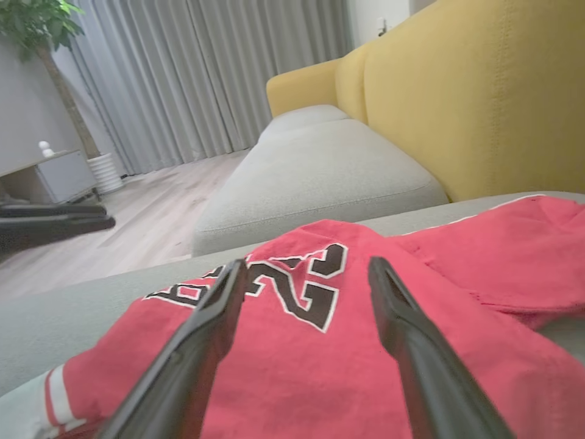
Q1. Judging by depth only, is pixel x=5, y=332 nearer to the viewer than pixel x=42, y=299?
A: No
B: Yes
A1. B: Yes

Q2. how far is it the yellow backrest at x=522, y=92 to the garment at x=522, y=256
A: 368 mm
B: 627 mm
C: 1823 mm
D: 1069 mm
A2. A: 368 mm

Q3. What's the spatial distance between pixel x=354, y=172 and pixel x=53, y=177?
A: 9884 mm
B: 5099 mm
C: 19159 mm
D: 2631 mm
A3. D: 2631 mm

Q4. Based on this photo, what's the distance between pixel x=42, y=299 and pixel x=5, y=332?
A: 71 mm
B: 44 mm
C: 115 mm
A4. A: 71 mm

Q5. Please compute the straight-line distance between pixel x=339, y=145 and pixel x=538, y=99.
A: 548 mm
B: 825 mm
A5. A: 548 mm

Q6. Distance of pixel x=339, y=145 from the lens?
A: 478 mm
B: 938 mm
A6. B: 938 mm

